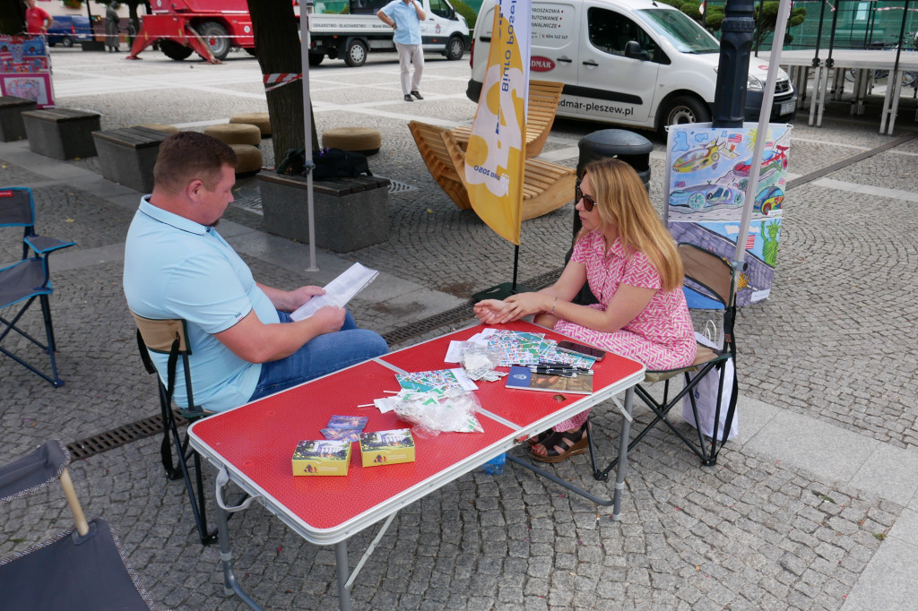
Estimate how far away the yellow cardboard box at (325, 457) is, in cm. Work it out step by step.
Edges: (292, 457), (350, 457)
Physical span ≈ 16.2 cm
Span in the image = 350 - 292 = 58 px
Focal length ≈ 740 px
Distance from the camera = focal length × physical span / span in the image = 740 × 16.2 / 58 = 206.7 cm
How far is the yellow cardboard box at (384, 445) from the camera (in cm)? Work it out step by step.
Edges: (360, 450), (414, 444)
Physical span ≈ 15.5 cm
Span in the image = √((414 - 360)² + (450 - 444)²) = 54 px
Distance from the camera = focal length × physical span / span in the image = 740 × 15.5 / 54 = 212.4 cm
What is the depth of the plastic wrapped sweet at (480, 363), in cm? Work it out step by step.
Edges: (462, 356), (502, 356)
Physical span ≈ 14.6 cm
Span in the image = 502 - 462 = 40 px
Distance from the camera = focal length × physical span / span in the image = 740 × 14.6 / 40 = 270.1 cm
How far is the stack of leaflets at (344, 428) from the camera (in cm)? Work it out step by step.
Edges: (320, 430), (362, 432)
Physical span ≈ 13.0 cm
Span in the image = √((362 - 320)² + (432 - 430)²) = 42 px
Distance from the camera = focal length × physical span / span in the image = 740 × 13.0 / 42 = 229.0 cm
